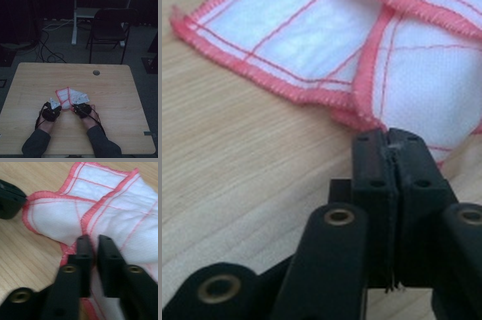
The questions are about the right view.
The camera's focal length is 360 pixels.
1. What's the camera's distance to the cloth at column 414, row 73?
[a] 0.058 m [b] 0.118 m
b
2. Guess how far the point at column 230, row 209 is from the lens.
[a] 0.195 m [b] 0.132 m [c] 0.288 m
b
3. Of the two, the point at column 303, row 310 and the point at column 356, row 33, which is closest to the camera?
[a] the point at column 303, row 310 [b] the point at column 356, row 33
a
